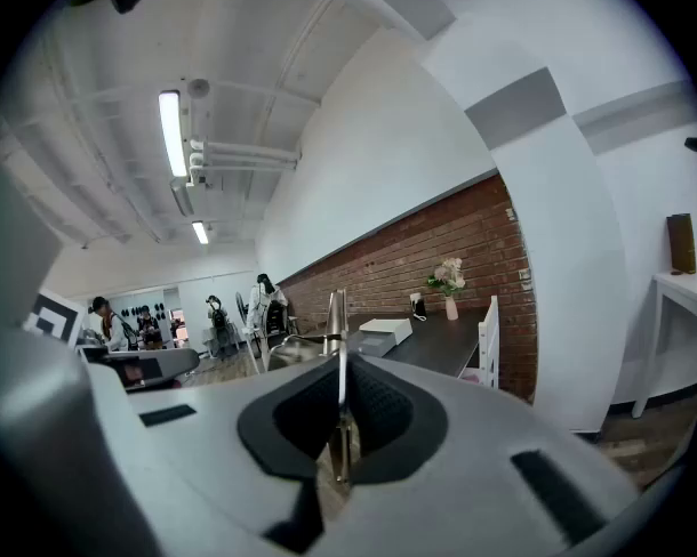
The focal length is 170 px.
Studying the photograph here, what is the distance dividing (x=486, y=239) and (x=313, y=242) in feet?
5.34

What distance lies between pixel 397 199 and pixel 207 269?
508.9 centimetres

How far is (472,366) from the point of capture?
0.73 meters

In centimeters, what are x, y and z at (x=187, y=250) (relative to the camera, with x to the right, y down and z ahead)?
(-435.4, -71.6, 362.0)

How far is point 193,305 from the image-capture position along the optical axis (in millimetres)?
3561

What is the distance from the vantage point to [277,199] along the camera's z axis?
268.2cm

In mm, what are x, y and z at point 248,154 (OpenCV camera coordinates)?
(-1169, -1439, 1563)

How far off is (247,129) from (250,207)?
6.000 ft

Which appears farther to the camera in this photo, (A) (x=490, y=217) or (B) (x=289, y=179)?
(B) (x=289, y=179)

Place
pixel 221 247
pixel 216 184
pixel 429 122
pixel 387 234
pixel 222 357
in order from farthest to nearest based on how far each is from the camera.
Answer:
pixel 221 247
pixel 222 357
pixel 216 184
pixel 387 234
pixel 429 122

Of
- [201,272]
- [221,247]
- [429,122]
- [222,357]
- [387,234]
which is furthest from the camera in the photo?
[221,247]

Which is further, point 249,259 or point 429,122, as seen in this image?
point 249,259

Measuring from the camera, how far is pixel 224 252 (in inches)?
166.97

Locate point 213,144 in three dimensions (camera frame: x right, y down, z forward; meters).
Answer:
(-1.374, -1.347, 1.179)

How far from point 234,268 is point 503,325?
5471mm

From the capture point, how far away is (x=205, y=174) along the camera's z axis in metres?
1.69

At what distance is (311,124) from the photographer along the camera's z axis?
59.65 inches

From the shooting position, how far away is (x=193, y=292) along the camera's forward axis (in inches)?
142.32

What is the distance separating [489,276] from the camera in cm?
77.7

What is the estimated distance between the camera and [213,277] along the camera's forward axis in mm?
3977

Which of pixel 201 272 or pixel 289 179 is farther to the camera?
pixel 201 272

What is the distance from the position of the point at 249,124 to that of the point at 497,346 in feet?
9.77

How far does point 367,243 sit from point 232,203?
3013 millimetres
